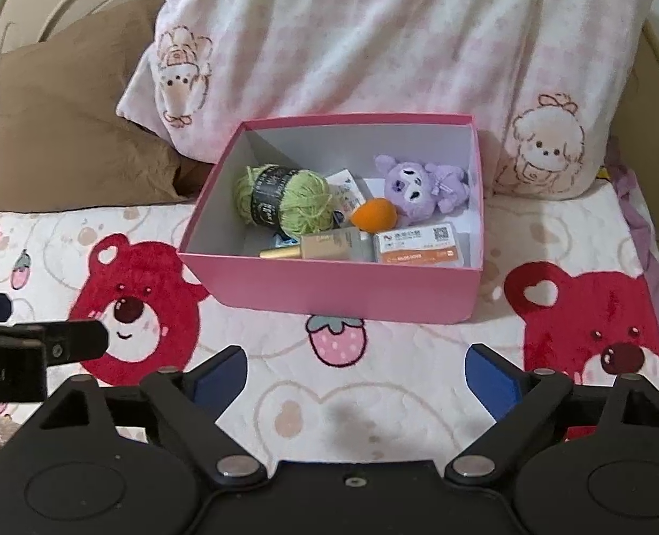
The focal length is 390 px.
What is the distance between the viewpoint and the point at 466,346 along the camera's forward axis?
0.37 meters

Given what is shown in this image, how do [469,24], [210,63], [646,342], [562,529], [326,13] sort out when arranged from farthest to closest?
[210,63] → [326,13] → [469,24] → [646,342] → [562,529]

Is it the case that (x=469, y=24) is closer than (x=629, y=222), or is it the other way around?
(x=469, y=24)

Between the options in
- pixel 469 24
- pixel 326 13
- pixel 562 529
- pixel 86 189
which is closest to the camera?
pixel 562 529

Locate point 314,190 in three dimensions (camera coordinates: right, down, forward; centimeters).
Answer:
(-1.7, -8.4, 43.4)

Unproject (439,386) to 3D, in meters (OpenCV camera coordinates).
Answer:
(0.102, 0.112, 0.353)

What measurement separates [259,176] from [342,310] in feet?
0.61

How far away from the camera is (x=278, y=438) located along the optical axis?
352 millimetres

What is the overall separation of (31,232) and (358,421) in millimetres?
680

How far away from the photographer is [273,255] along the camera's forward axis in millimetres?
429

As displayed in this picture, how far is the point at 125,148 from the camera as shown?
1.749 ft

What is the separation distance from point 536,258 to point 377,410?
241mm

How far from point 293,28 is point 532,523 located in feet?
1.60

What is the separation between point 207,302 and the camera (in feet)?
1.51

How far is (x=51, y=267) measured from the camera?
542 millimetres

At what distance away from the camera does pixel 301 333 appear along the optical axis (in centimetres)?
41.8

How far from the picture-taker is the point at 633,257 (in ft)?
1.21

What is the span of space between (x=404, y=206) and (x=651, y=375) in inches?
13.14

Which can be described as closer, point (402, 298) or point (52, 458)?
point (52, 458)

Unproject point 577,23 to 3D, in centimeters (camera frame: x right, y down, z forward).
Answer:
(26.6, -26.7, 31.0)

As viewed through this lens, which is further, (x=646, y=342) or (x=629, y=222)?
(x=629, y=222)

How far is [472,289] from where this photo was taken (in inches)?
12.72

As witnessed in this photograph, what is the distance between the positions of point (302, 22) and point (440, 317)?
0.36m
